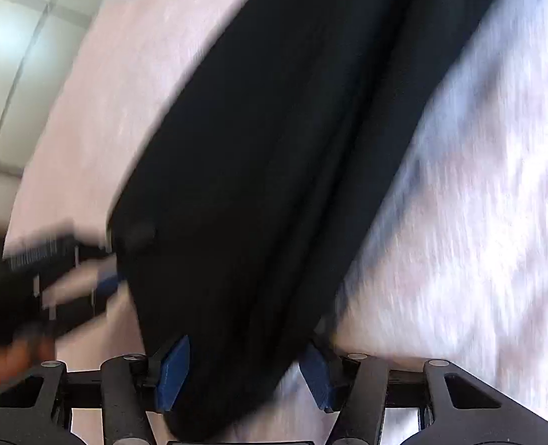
Q1. Need depth of point x=213, y=12 from the camera. Answer in metres. Round it.
A1. 0.29 m

Q2. Say the depth of point x=546, y=184. Answer in metres. Round it.
A2. 0.09 m

Q3. Measure how much further back point x=300, y=374 is relative to point x=467, y=211. Answer in metres. Round it.
A3. 0.02 m

Q4. Checking: how far is point x=360, y=186 from my camera right now, in metres? Round it.
A4. 0.13 m

Q5. I need the actual distance from point x=366, y=276 to point x=467, y=211, not the on-screen one. Answer in metres. Round it.
A5. 0.04 m

Q6. Need depth of point x=403, y=76 from the camera. Answer in metres. Round it.
A6. 0.12 m

Q7. How far into the scene is point x=366, y=276, counting from the camera, in metres? Round it.
A7. 0.13 m

Q8. I'm wondering how far point x=360, y=186 is from point x=300, y=374. Answer in metres. Round it.
A8. 0.07 m

